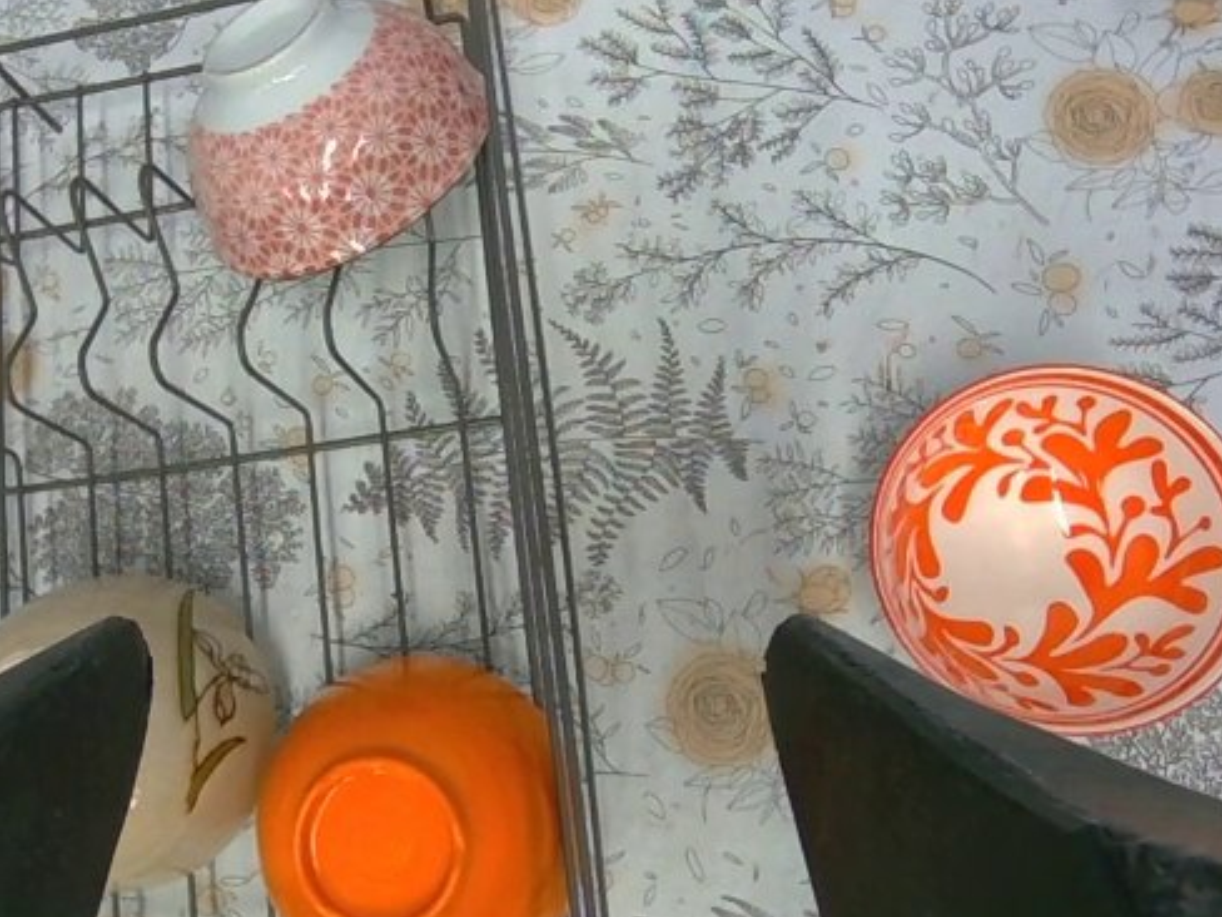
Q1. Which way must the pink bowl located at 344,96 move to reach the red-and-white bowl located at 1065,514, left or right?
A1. right

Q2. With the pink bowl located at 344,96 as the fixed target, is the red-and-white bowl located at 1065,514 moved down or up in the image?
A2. up

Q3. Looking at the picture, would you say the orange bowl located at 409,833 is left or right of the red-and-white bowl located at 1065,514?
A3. left

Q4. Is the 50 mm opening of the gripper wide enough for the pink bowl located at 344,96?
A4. no

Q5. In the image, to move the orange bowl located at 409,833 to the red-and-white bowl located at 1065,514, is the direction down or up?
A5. up

